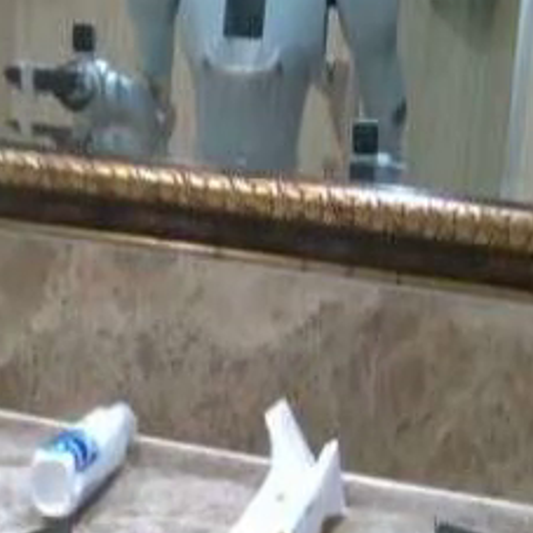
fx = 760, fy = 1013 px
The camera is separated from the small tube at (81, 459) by 51.6 centimetres.
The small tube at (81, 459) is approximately 4.4 centimetres in width.
